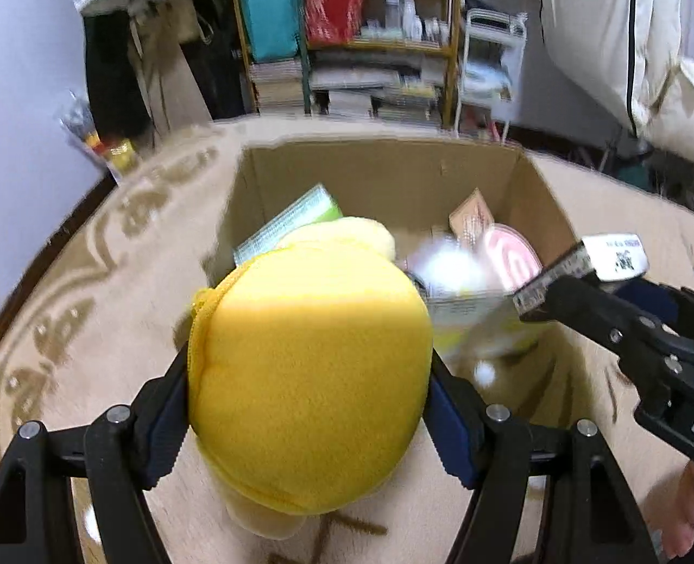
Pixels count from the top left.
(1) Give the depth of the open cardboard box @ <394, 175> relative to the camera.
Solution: 27.8 centimeters
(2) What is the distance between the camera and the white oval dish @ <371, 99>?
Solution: white oval dish not visible
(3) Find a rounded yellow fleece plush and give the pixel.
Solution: <313, 382>
